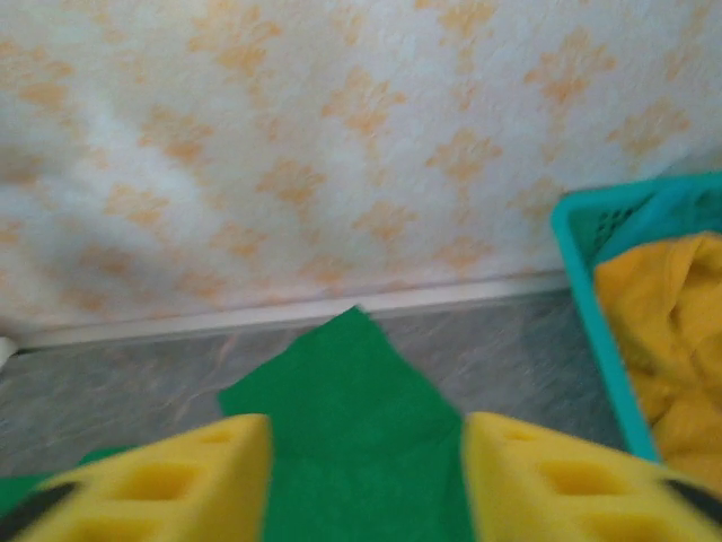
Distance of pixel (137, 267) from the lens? 0.451 m
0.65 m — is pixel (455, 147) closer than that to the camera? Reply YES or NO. YES
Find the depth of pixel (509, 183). 0.374 m
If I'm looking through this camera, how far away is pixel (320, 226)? 0.410 m
